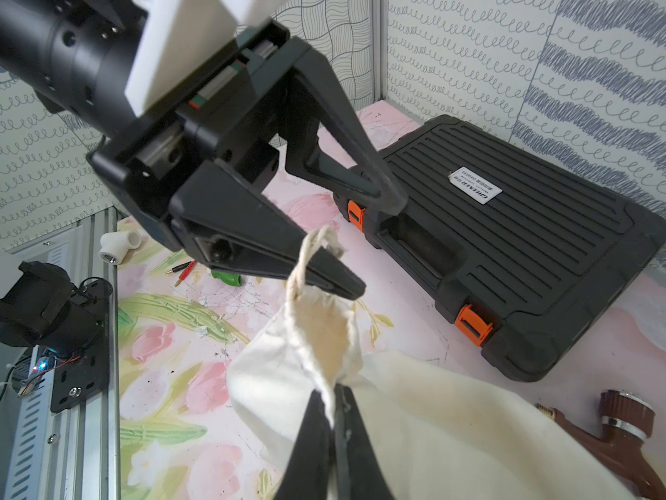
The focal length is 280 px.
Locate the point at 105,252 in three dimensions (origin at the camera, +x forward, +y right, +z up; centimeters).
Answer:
(50.7, -42.0, -0.4)

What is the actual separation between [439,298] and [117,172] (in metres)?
0.350

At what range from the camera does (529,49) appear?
423mm

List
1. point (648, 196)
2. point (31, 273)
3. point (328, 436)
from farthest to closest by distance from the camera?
point (648, 196) → point (31, 273) → point (328, 436)

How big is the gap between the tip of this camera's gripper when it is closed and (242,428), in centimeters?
31.6

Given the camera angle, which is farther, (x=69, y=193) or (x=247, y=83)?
(x=69, y=193)

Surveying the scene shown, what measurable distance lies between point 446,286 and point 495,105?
36.8 centimetres

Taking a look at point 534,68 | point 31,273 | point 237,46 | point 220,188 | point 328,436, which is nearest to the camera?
point 328,436

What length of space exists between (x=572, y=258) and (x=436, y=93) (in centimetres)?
44.5

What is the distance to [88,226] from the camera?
60.9 centimetres

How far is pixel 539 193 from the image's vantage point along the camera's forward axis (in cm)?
39.6

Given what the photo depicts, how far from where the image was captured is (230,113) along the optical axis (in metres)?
0.107

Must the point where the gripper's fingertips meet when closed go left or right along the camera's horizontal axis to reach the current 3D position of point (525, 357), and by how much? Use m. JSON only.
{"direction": "right", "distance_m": 0.198}

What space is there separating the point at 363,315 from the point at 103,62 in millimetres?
367

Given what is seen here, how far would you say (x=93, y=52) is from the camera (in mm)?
110

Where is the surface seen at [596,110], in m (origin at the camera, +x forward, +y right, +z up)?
(0.385, 0.361, 0.179)

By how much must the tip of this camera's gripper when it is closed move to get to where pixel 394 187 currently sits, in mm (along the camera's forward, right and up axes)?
(44, 32, 78)

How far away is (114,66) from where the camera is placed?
110 millimetres

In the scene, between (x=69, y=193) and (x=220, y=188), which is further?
(x=69, y=193)

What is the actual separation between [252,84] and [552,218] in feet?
1.347

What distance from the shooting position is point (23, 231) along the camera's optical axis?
585 millimetres

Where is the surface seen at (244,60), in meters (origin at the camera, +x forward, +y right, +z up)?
(0.120, -0.039, 0.077)

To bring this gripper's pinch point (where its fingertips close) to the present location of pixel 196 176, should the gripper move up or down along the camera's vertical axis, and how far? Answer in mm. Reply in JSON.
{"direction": "up", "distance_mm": 72}

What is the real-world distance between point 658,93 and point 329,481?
0.512 meters

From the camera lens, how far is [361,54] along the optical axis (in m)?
0.708

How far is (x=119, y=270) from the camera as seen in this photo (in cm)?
52.3

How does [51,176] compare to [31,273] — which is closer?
[31,273]
